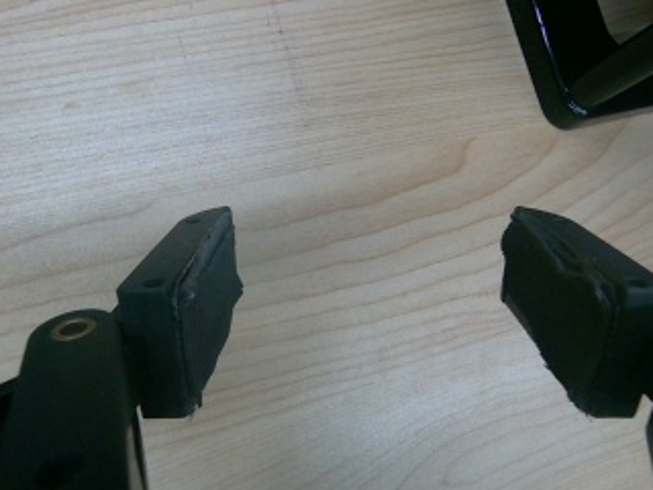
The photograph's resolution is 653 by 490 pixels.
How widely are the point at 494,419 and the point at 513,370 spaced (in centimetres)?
2.2

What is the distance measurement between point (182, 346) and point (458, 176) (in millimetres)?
151

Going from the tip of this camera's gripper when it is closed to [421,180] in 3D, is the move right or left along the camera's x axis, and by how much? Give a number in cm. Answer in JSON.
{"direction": "right", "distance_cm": 2.7}

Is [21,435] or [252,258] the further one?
[252,258]

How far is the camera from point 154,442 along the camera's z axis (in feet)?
0.493

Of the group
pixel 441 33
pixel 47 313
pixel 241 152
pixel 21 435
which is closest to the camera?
pixel 21 435

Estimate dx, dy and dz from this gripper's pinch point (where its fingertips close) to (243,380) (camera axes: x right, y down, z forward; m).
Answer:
(-0.043, 0.047, 0.049)

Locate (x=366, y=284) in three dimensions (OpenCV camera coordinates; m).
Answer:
(0.016, 0.016, 0.176)

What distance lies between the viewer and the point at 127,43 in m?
0.171

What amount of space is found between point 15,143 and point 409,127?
0.149 m

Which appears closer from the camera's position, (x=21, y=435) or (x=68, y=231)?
(x=21, y=435)

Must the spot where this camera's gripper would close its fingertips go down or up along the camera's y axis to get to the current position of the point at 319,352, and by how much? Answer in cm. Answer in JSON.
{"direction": "down", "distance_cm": 3.8}

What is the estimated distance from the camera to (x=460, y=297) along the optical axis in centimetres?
18.3

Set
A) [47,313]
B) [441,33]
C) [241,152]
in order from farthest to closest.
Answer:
[441,33] → [241,152] → [47,313]

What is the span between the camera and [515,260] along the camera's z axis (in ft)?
0.324

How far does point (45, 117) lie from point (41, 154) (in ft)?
0.045

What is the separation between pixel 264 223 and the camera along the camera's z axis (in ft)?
0.560

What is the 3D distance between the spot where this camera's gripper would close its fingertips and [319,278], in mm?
64

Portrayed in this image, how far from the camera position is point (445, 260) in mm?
185

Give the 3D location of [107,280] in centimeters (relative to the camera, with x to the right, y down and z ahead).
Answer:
(-7.6, 1.2, 15.6)

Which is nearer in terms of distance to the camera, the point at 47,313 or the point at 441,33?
the point at 47,313

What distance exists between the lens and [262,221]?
0.171m

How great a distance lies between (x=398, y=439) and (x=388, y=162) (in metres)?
0.111

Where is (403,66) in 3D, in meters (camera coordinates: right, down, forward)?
(0.034, -0.079, 0.195)

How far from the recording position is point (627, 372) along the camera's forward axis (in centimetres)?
7.3

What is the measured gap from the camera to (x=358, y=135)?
0.185m

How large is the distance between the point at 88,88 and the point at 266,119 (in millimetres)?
65
